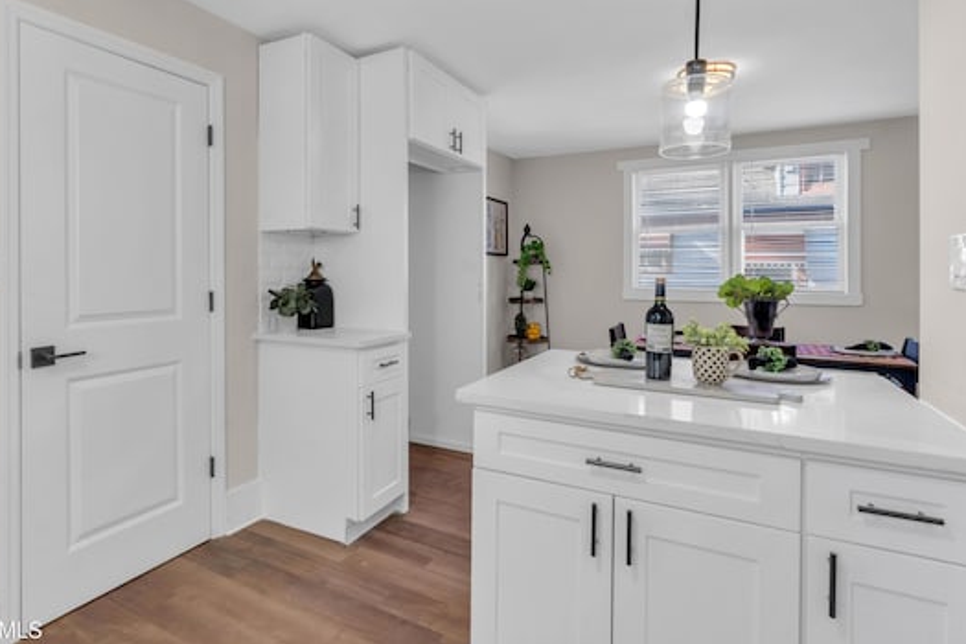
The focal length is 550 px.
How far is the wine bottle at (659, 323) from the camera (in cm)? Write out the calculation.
Edge pixels: (660, 277), (660, 381)
Actual span ≈ 30.5 cm
Apparent span = 381 - 277 = 104 px
Distance = focal length × actual span / apparent span = 550 × 30.5 / 104 = 161.3 cm
